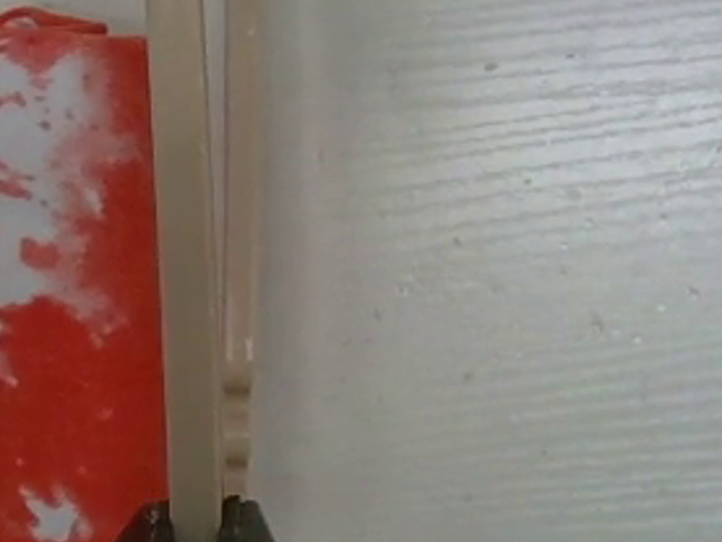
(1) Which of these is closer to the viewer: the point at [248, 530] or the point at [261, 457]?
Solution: the point at [248, 530]
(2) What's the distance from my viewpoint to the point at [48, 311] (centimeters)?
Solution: 23 cm.
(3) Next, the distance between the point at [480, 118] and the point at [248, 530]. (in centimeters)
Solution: 15 cm
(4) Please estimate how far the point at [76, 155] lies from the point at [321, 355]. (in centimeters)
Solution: Close to 7 cm.
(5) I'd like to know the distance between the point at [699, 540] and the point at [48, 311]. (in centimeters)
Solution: approx 15 cm
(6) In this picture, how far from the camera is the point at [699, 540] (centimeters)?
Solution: I'd say 23 cm.
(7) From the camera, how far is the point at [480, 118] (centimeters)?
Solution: Roughly 25 cm from the viewpoint.
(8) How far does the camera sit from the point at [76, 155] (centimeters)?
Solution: Looks like 23 cm.
